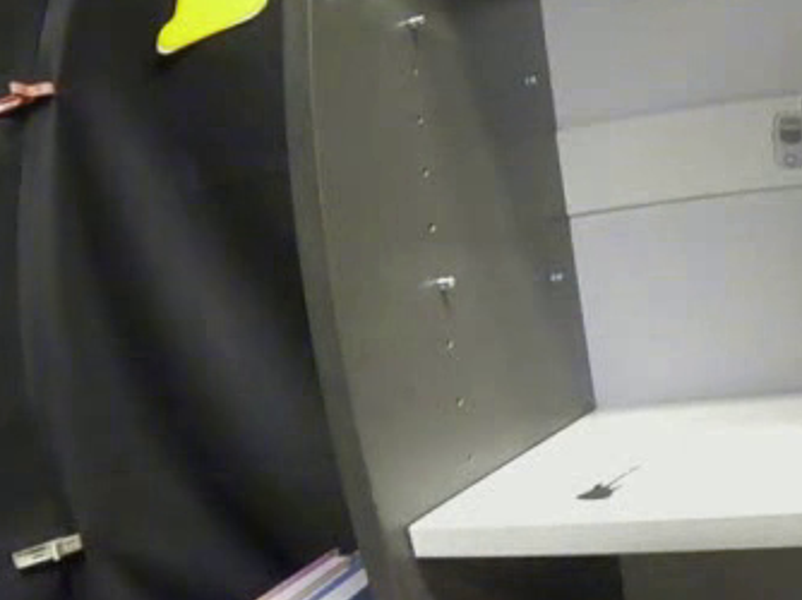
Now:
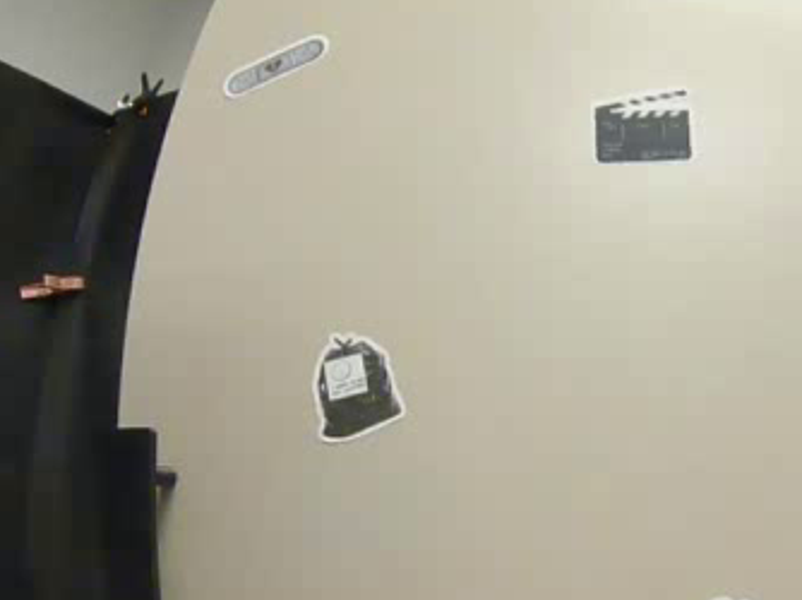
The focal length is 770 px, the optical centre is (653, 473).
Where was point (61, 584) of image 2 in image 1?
[71, 412]
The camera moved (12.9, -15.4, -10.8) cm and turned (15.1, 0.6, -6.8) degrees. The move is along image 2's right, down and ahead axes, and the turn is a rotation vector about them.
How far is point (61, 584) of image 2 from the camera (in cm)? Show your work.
Match in image 1: (71, 412)
Lens distortion: too large to triangulate
Depth by eye: about 85.8 cm
